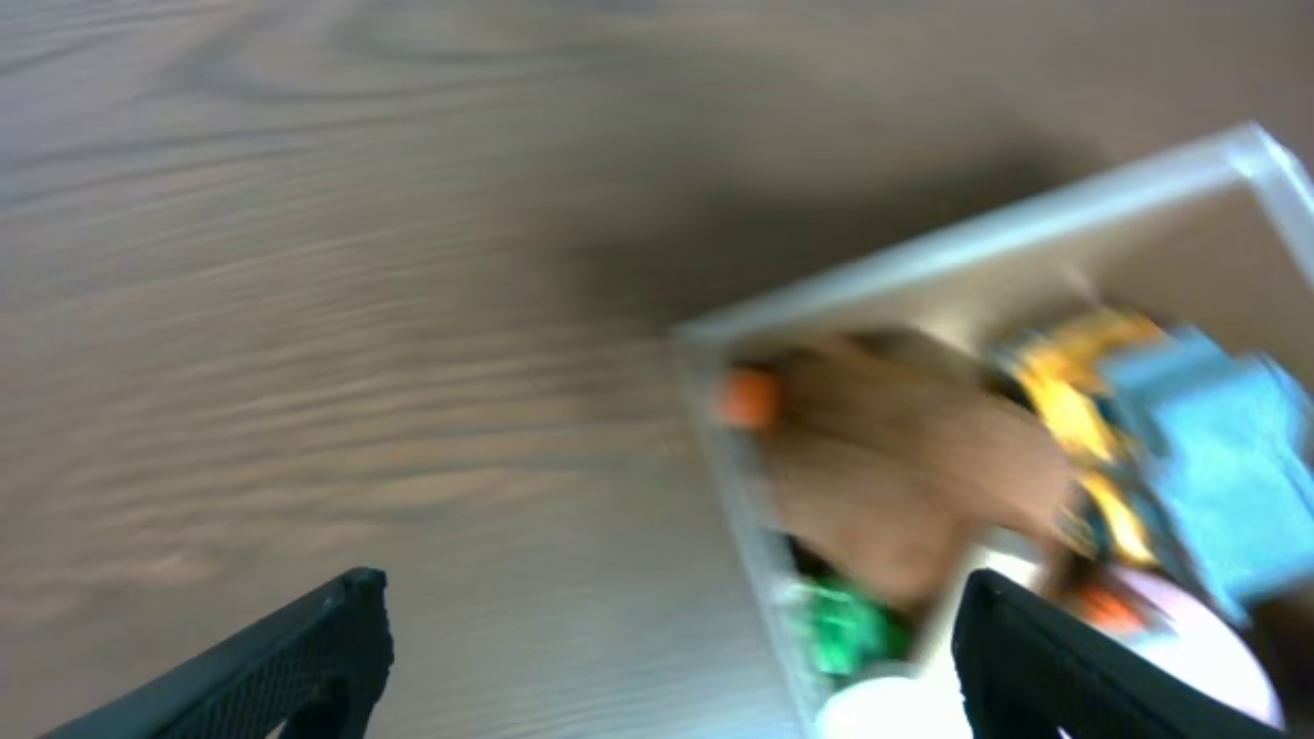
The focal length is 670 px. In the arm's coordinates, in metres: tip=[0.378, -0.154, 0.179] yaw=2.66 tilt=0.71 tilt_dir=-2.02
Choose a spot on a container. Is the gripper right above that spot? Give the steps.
Container: pixel (1175, 237)
Where the gripper would land: (672, 567)
Gap right in the picture ≈ 0.176 m
Gap up in the picture ≈ 0.116 m
Picture right, in the arm's axes = (cos(yaw), sin(yaw)) = (cos(2.66), sin(2.66)) = (-0.886, 0.463)
Picture up, in the arm's axes = (-sin(yaw), cos(yaw)) = (-0.463, -0.886)
Move = gap right · picture right + gap up · picture up = 0.176 · (-0.886, 0.463) + 0.116 · (-0.463, -0.886) = (-0.210, -0.021) m
Goal = tip + move = (0.378, -0.154) + (-0.210, -0.021) = (0.168, -0.175) m
Distance to move = √((-0.210)² + (-0.021)²) = 0.211 m
Lined up (within 0.02 m)? 0.211 ≥ 0.02, so no
